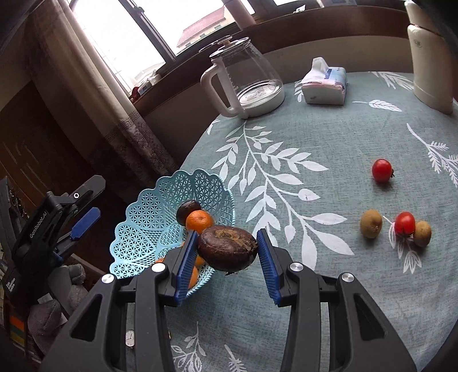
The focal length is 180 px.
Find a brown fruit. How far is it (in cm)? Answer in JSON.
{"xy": [228, 248], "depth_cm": 10.1}
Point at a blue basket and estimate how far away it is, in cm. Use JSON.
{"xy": [150, 230], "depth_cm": 28.8}
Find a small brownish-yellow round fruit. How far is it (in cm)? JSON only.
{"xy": [371, 219], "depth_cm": 12.9}
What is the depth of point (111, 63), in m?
0.743
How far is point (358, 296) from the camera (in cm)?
4.8
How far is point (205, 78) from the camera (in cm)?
32.2
